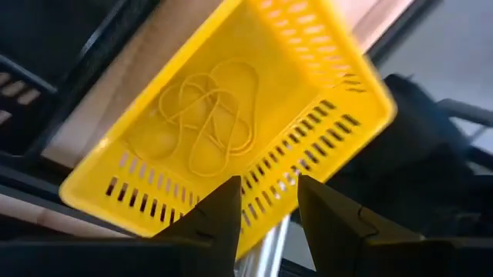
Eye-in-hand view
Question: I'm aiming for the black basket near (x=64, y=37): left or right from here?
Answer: Left, that's it.

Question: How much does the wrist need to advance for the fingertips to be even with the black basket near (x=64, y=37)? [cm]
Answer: 4.9 cm more.

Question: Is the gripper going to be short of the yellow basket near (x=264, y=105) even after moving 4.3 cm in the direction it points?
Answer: Yes.

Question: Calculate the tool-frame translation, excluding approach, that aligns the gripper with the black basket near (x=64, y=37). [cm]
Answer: Shift 11.1 cm left and 6.3 cm up.

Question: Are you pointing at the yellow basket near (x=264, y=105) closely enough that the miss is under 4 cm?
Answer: Yes.

